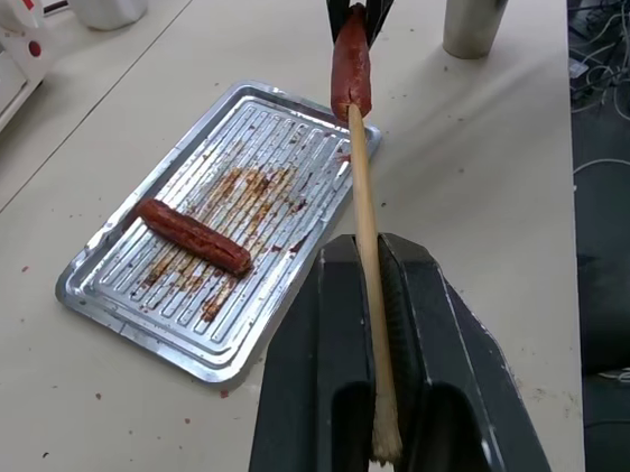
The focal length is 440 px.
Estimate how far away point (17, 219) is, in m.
0.323
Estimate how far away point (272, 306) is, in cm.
25.6
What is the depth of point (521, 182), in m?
0.311
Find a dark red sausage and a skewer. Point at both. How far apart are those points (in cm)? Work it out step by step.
Dark red sausage: pixel (352, 63), depth ≈ 16.8 cm
Skewer: pixel (363, 203), depth ≈ 10.3 cm
Difference across the image ≈ 5.7 cm
Depth difference = 16.8 - 10.3 = 6.5 cm
Total distance = √(difference across the image² + depth difference²) = √(5.7² + 6.5²) = 8.6 cm
